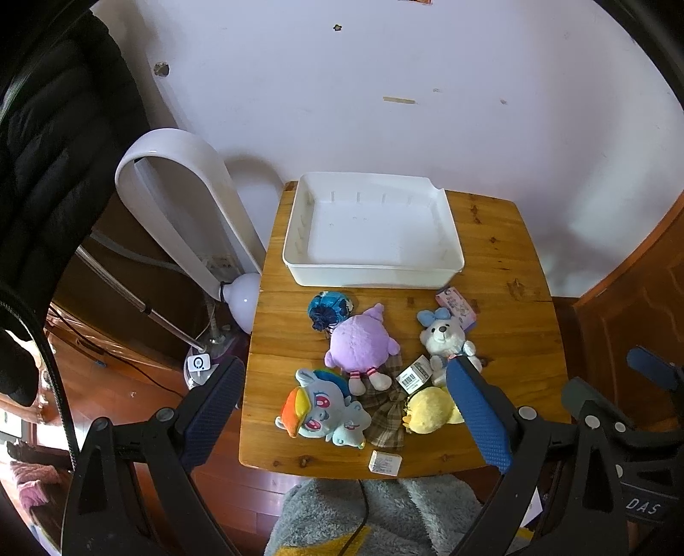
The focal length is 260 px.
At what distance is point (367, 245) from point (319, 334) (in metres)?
0.210

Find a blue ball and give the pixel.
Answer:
(331,305)

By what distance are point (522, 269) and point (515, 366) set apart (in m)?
0.247

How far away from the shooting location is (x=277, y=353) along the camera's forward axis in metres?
0.435

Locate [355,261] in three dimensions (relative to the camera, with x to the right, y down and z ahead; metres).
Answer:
(0.026, -0.053, 0.520)

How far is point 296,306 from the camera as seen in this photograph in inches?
18.81

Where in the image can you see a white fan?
(179, 205)

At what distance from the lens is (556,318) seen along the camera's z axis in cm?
45.5

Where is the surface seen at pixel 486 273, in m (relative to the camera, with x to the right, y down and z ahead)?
(0.317, -0.031, 0.514)

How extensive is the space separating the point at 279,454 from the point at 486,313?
0.460 meters

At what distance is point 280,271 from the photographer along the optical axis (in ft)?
1.684

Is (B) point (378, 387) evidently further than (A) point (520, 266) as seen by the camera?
No

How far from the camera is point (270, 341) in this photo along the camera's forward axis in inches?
17.53

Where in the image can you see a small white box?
(384, 462)

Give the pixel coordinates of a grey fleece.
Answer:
(375, 513)

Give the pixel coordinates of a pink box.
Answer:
(456,305)

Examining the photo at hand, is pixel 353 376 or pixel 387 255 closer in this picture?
pixel 353 376

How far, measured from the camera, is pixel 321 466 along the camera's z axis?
34.0cm

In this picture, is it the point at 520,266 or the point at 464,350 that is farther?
the point at 520,266

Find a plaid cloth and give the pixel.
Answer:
[387,416]

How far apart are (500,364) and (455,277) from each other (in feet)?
0.655

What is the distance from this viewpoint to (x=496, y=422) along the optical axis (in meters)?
0.068

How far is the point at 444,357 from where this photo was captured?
15.39 inches
